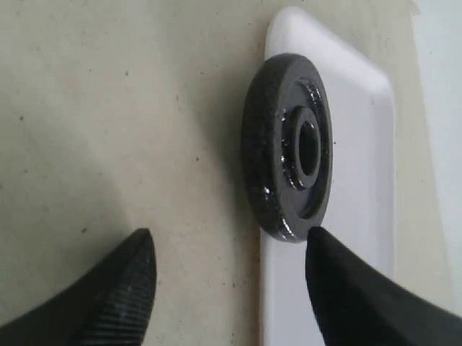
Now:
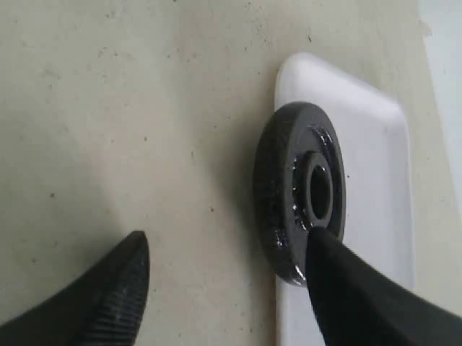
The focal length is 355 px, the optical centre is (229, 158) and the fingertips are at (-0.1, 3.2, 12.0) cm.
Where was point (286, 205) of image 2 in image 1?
[275, 152]
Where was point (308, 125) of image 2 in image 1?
[298, 78]
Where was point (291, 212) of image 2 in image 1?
[279, 161]
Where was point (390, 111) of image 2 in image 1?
[378, 82]
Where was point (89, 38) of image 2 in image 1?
out of view
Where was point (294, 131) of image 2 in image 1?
[285, 82]
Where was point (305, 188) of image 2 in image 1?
[294, 142]
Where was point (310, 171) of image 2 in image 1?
[299, 126]
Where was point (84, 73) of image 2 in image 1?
out of view
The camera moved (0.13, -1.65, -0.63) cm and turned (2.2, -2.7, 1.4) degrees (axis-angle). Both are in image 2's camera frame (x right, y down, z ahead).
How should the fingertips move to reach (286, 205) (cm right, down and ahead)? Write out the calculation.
In image 1: (275, 152)
Lens distortion: small
Corrected for the turn = (275, 152) rotated by (-2.2, 2.7, -1.4) degrees = (292, 164)
Shift in y = 164 - 205 = -41 px
Pixels from centre = 164 - 158 = 6 px
Depth = (focal length * move down - pixels from centre * move ahead) / shift = (355 * (-1.65) - 6 * (-0.63)) / (-41) = (-585.75 - (-3.78)) / (-41) = -581.97 / (-41) = 14.2 cm
Right of the camera = (x - centre x) * depth / focal length = (286 - 229) * 14.2 / 355 = 2.3 cm
Down from the camera = (y - centre y) * depth / focal length = (205 - 158) * 14.2 / 355 = 1.9 cm
Offset = (right, down, depth) - fingertips = (2.3, 1.9, 14.2) - (-0.1, 3.2, 12.0) = (2.4, -1.3, 2.2) cm
Would the fingertips close on that exact spot? no
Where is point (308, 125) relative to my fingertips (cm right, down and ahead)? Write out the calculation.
In image 1: (298, 78)
Lens distortion: small
Corrected for the turn = (298, 78) rotated by (-2.2, 2.7, -1.4) degrees = (313, 90)
Shift in y = 90 - 125 = -35 px
Pixels from centre = 90 - 158 = -68 px
Depth = (focal length * move down - pixels from centre * move ahead) / shift = (355 * (-1.65) - (-68) * (-0.63)) / (-35) = (-585.75 - 42.84) / (-35) = -628.59 / (-35) = 18.0 cm
Right of the camera = (x - centre x) * depth / focal length = (308 - 229) * 18.0 / 355 = 4.0 cm
Down from the camera = (y - centre y) * depth / focal length = (125 - 158) * 18.0 / 355 = -1.7 cm
Offset = (right, down, depth) - fingertips = (4.0, -1.7, 18.0) - (-0.1, 3.2, 12.0) = (4.1, -4.9, 6.0) cm
Would the fingertips close on that exact spot? no
